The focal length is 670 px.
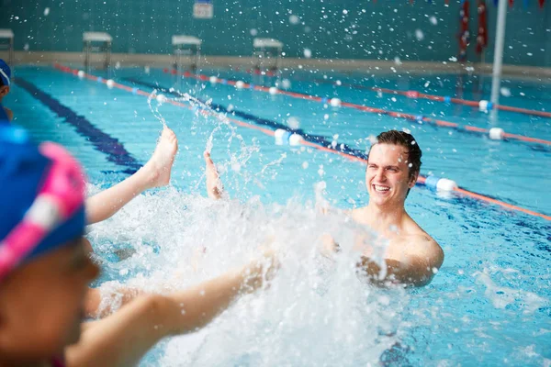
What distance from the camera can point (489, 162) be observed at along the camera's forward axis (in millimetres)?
5418

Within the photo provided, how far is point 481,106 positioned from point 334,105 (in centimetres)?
197

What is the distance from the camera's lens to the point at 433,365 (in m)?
2.08

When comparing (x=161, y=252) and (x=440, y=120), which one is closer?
(x=161, y=252)

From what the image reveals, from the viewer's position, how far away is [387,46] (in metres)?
15.7

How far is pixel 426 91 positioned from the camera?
10.8 metres

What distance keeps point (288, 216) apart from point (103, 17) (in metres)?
13.1

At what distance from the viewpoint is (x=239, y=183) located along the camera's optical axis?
4453 mm

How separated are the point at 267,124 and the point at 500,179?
283 cm

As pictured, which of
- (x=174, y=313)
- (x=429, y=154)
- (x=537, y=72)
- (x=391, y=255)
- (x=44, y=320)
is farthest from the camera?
(x=537, y=72)

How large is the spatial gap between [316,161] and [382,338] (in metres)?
3.30

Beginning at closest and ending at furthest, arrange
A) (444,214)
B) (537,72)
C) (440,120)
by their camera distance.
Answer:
(444,214), (440,120), (537,72)

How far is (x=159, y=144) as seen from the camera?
2688 millimetres

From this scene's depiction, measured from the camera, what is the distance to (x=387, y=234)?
2432 millimetres

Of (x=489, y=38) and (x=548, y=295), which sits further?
(x=489, y=38)

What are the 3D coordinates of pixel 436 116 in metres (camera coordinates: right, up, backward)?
(1.90, 0.79, -7.88)

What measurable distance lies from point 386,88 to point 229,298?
33.2ft

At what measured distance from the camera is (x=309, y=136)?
6402 millimetres

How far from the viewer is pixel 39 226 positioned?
1.92ft

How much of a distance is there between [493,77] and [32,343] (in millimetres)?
13551

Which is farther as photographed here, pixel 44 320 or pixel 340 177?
pixel 340 177

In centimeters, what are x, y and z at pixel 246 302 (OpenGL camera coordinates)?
(-8, -32, -179)

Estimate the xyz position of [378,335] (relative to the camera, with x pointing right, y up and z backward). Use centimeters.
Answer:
(33, -49, -214)
